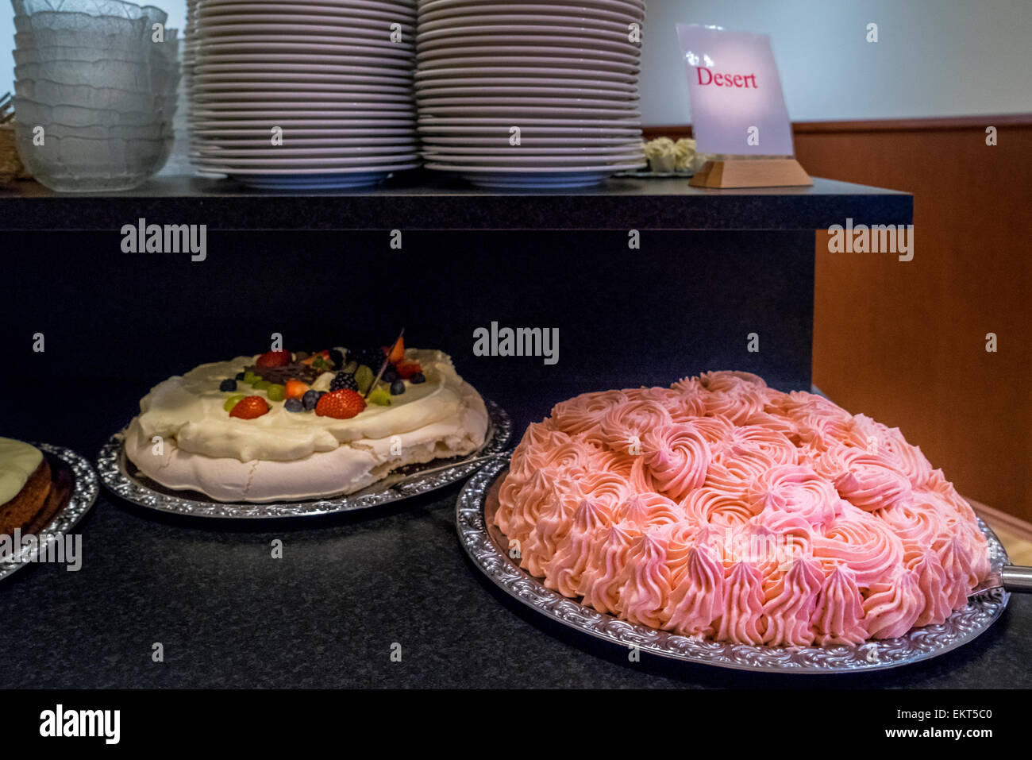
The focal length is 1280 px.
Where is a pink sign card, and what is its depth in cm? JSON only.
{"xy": [735, 92], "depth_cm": 102.8}
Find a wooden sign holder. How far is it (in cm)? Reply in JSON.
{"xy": [752, 174], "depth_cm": 102.5}
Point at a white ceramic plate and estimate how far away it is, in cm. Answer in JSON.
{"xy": [300, 96], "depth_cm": 98.0}
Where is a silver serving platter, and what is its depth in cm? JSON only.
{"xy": [711, 652], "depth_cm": 85.7}
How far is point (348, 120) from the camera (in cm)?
100.6
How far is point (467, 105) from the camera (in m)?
0.995
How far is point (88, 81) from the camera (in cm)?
99.6
